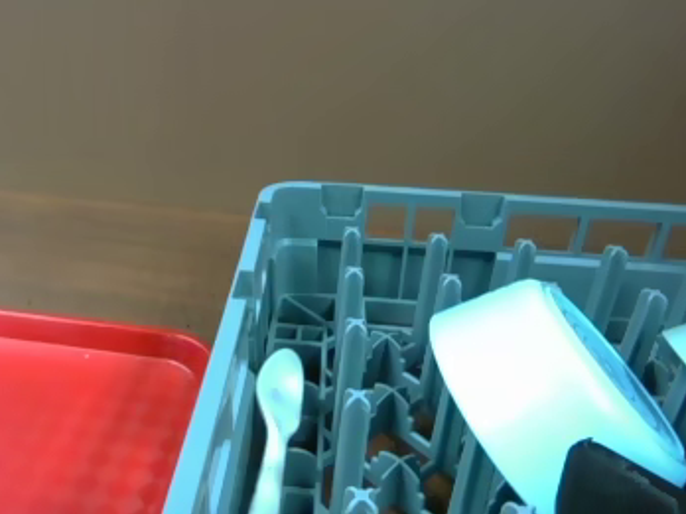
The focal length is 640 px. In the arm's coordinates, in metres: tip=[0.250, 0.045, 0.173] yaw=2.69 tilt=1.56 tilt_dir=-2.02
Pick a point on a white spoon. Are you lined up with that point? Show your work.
White spoon: pixel (273, 436)
Going straight down, the gripper lands: below the image
Offset right in the image ≈ 0.010 m
Offset up in the image ≈ 0.160 m
Image right, in the arm's axes = (cos(yaw), sin(yaw)) = (cos(2.69), sin(2.69)) = (-0.900, 0.436)
Image up, in the arm's axes = (-sin(yaw), cos(yaw)) = (-0.436, -0.900)
Move = offset right × image right + offset up × image up = 0.010 × (-0.900, 0.436) + 0.160 × (-0.436, -0.900) = (-0.079, -0.140) m
Target = tip + move = (0.250, 0.045) + (-0.079, -0.140) = (0.171, -0.095) m
Length of the move = √((-0.079)² + (-0.140)²) = 0.161 m
Lined up (within 0.02 m)? 0.161 ≥ 0.02, so no
